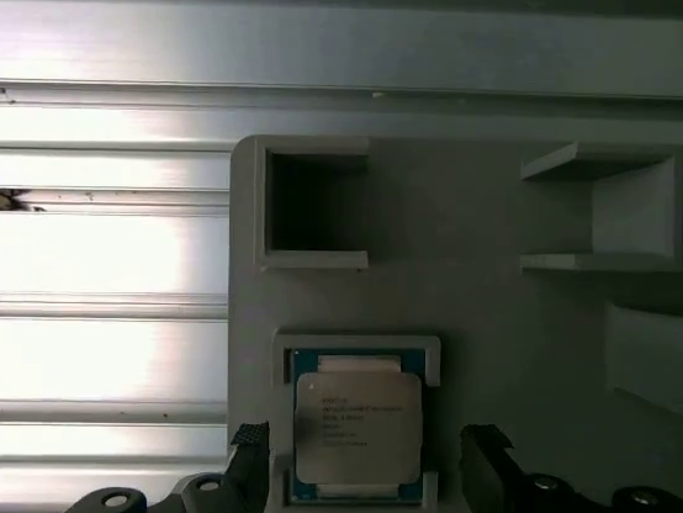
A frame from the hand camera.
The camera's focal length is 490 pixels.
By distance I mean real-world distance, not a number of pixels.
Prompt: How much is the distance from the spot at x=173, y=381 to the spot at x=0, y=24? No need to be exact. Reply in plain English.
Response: The direct distance between the spot at x=173, y=381 and the spot at x=0, y=24 works out to 149 mm.

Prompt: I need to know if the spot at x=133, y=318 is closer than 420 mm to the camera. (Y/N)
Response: Y.

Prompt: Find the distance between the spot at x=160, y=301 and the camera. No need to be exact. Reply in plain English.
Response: The distance from the camera to the spot at x=160, y=301 is 184 mm.

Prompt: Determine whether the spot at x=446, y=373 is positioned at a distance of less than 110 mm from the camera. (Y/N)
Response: N.

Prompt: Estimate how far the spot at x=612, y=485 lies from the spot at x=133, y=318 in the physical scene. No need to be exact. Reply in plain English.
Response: The straight-line distance between the spot at x=133, y=318 and the spot at x=612, y=485 is 192 mm.

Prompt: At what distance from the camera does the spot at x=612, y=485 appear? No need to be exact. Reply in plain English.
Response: The distance from the camera to the spot at x=612, y=485 comes out to 185 mm.

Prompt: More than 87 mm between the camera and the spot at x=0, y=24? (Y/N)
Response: Y.

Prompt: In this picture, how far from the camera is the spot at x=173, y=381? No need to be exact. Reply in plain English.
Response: The depth of the spot at x=173, y=381 is 184 mm.

